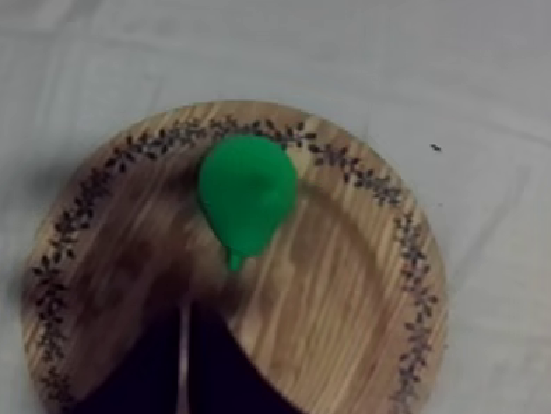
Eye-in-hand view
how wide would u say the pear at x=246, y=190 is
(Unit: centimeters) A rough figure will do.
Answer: 6 centimeters
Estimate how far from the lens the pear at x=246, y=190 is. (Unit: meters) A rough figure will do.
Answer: 0.33 meters
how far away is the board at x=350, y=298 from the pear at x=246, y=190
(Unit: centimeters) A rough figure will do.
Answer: 12 centimeters
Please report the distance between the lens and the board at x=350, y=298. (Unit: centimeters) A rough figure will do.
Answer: 38 centimeters
